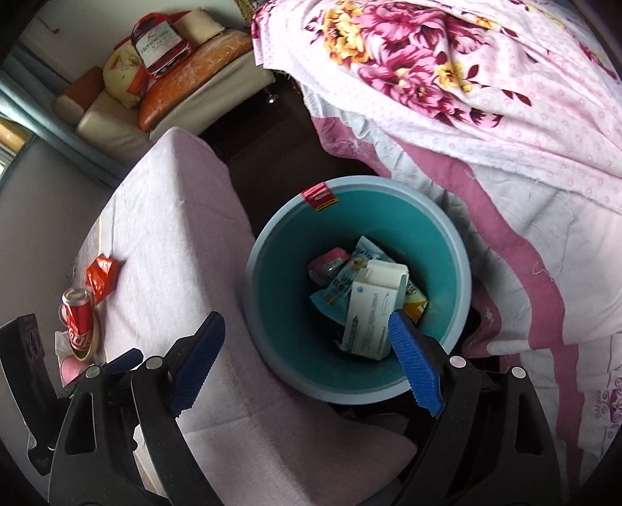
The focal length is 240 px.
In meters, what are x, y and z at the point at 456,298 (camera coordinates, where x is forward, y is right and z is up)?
(0.190, 0.141, -0.044)

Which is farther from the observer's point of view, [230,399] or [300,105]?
[300,105]

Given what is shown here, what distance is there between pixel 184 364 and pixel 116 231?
1.323 ft

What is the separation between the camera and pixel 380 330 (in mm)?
299

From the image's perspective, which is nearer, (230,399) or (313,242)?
(230,399)

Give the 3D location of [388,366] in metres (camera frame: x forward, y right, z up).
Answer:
(0.252, 0.097, -0.138)

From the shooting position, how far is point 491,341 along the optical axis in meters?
0.27

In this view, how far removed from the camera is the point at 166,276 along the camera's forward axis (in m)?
0.24

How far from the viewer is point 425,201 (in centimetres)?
21.7

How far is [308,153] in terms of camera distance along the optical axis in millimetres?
915

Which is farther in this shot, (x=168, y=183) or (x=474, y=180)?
(x=168, y=183)

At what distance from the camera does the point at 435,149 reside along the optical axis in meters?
0.18

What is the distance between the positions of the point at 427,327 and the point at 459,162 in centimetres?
22.3

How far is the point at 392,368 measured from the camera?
23.6cm

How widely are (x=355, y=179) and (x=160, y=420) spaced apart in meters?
0.26

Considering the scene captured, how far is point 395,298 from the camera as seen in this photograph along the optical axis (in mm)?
290

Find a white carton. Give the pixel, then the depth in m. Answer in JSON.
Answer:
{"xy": [373, 311], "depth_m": 0.303}

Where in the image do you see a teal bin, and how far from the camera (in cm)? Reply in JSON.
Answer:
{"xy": [284, 311], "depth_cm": 30.1}

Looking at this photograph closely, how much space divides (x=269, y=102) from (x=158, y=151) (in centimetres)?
94.9

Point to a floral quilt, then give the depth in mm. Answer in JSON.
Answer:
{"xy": [467, 97], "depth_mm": 120}
